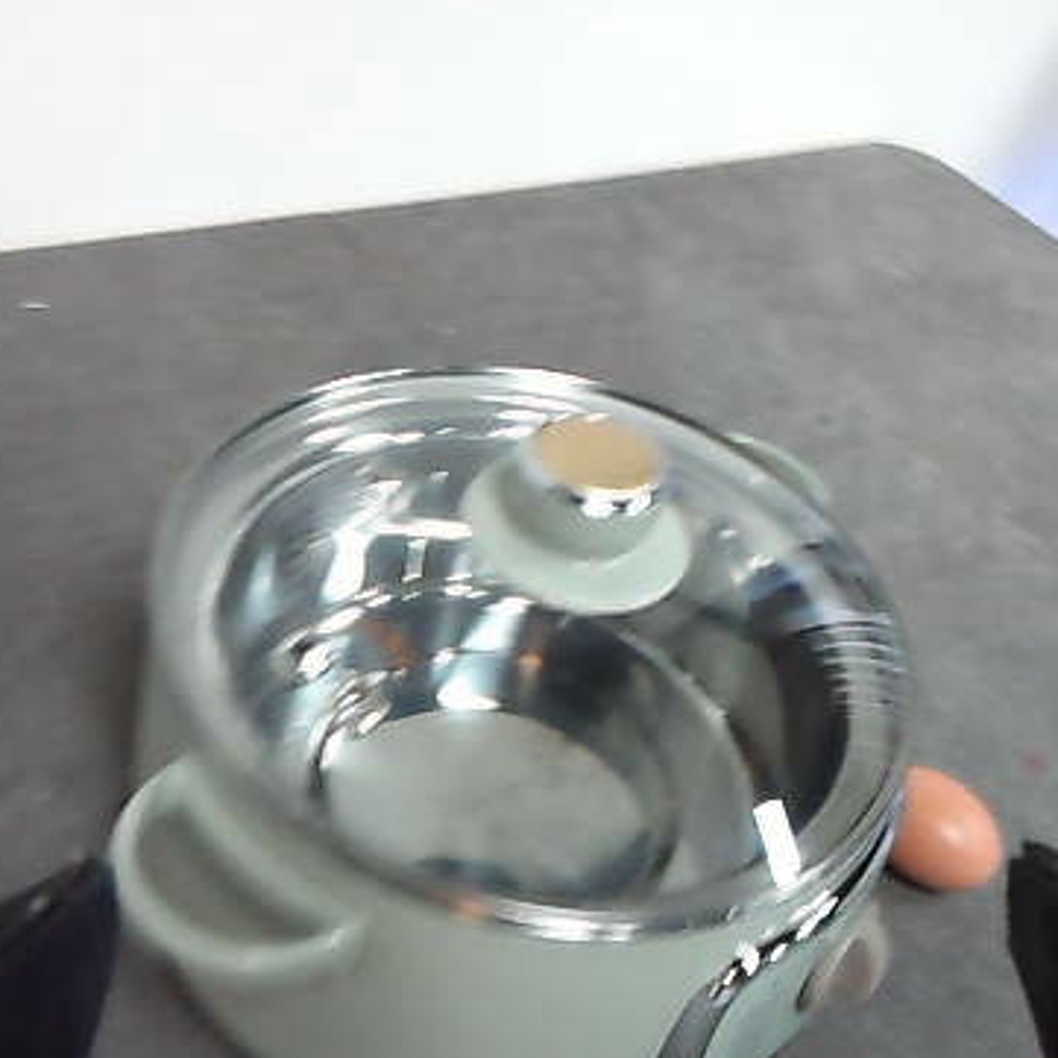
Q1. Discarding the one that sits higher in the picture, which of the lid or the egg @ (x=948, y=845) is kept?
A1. The egg.

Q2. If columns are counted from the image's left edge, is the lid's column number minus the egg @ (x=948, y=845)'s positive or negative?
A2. Negative.

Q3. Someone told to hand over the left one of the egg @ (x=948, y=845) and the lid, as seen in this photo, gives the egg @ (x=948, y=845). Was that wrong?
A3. Yes.

